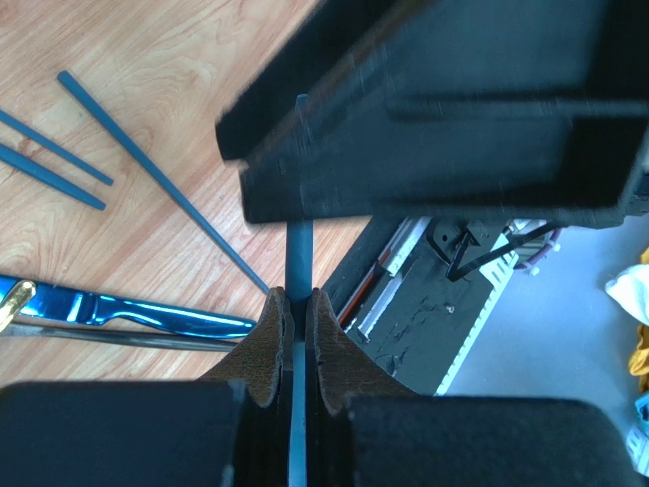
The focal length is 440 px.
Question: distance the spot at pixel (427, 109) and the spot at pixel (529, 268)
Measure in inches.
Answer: Somewhere around 17.0 inches.

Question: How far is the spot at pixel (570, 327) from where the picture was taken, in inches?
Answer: I'd estimate 20.3 inches.

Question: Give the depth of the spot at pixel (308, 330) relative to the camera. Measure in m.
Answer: It's 0.106 meters away.

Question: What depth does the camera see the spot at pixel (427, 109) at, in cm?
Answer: Maybe 8.6 centimeters.

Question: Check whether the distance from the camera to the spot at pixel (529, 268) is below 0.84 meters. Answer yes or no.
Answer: yes

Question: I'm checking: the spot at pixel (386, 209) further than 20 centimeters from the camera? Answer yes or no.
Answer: no

